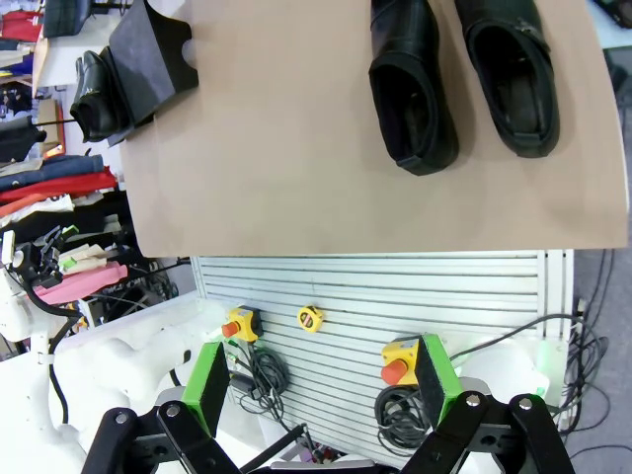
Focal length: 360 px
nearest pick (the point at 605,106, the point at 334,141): point at 605,106
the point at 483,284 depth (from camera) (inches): 21.6
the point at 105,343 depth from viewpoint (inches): 33.4
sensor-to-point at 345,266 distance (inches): 28.7
